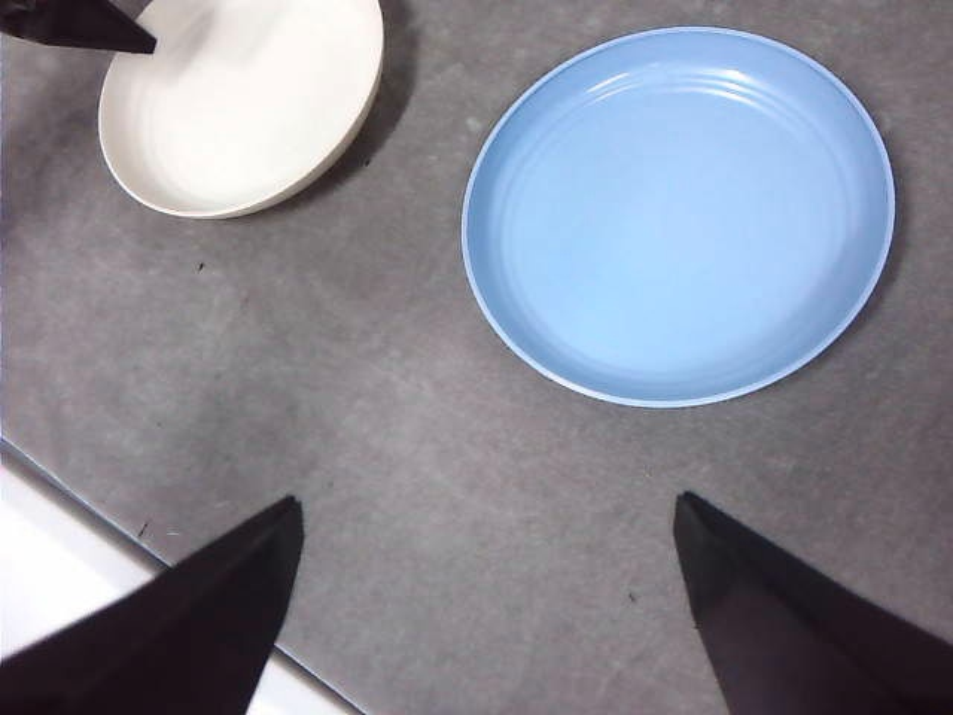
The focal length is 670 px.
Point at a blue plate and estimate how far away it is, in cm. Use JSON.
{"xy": [678, 207], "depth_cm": 34.2}
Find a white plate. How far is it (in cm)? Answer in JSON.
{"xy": [237, 106], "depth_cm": 44.1}
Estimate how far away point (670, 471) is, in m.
0.312
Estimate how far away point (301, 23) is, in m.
0.446
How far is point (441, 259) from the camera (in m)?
0.375
